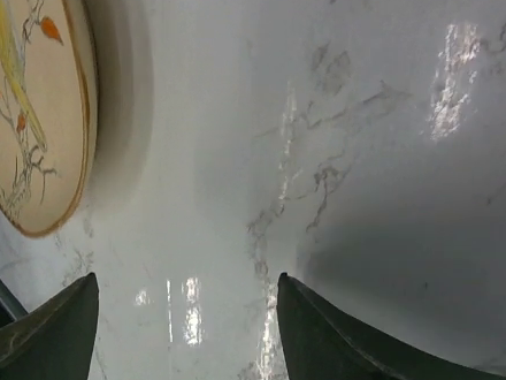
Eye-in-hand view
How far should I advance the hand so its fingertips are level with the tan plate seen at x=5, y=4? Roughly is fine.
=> Counting only the direction the gripper points, the tan plate is ahead of the jaw tips by 7 inches.
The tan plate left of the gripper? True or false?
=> true
